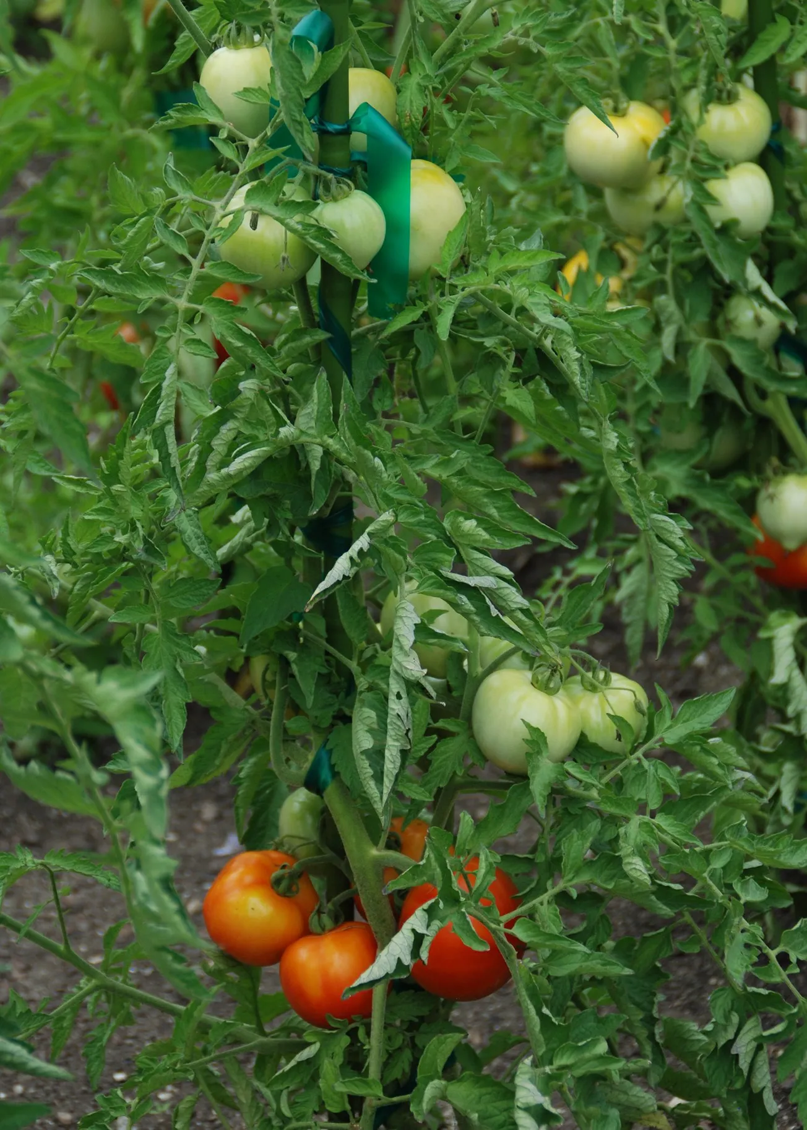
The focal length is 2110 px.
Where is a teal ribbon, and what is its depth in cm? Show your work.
Position in the image: (391, 206)
Opposite edges: (382, 116), (391, 317)
Apparent size = sqrt((391 - 382)**2 + (317 - 116)**2) = 201 px
Actual size ~ 11.3 cm
Depth = focal length * actual size / apparent size = 2110 * 11.3 / 201 = 118.6 cm
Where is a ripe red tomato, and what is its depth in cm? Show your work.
Position in the image: (455, 954)
Opposite edges: (451, 999), (478, 860)
Apparent size = sqrt((478 - 451)**2 + (999 - 860)**2) = 142 px
Actual size ~ 8.2 cm
Depth = focal length * actual size / apparent size = 2110 * 8.2 / 142 = 121.8 cm
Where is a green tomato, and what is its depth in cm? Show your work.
Position in the image: (431, 215)
Opposite edges: (418, 278), (436, 165)
Apparent size = sqrt((436 - 418)**2 + (278 - 165)**2) = 114 px
Actual size ~ 6.5 cm
Depth = focal length * actual size / apparent size = 2110 * 6.5 / 114 = 120.3 cm
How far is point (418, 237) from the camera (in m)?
1.194
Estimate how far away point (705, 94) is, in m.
1.541
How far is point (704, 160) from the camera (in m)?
1.538
